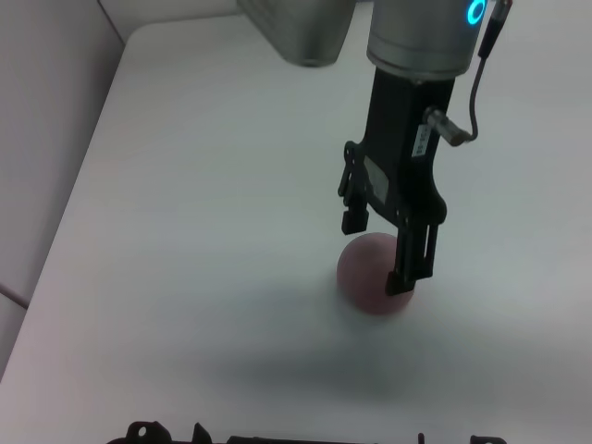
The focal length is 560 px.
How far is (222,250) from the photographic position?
21.80 inches

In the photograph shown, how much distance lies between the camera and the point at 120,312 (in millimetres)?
548

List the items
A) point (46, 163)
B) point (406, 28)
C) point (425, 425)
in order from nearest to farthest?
point (406, 28) → point (425, 425) → point (46, 163)

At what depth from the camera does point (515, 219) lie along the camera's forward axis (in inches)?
20.31

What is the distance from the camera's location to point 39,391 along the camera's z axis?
53.3cm

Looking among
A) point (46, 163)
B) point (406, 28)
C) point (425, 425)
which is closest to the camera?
point (406, 28)

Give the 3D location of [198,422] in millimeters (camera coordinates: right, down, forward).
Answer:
(-84, 169, 496)

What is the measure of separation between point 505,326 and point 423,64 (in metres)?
0.273

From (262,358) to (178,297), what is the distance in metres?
0.102

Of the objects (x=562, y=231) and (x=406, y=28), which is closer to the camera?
(x=406, y=28)

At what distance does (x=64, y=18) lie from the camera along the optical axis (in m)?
0.681

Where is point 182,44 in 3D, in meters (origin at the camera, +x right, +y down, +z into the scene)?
(-0.131, -0.214, 0.663)

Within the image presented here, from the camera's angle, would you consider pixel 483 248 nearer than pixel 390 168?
No

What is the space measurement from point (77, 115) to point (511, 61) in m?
0.498

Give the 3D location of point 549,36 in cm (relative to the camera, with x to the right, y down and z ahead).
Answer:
(25.7, -19.4, 57.8)

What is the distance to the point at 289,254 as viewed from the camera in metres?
0.540

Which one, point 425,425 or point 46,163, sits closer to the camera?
point 425,425

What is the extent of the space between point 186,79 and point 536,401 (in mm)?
478

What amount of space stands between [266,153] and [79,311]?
24.3 centimetres

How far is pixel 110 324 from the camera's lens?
1.788ft

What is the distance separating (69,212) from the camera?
1.965ft

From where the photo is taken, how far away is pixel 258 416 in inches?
19.39

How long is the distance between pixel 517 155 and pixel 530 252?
0.097 m
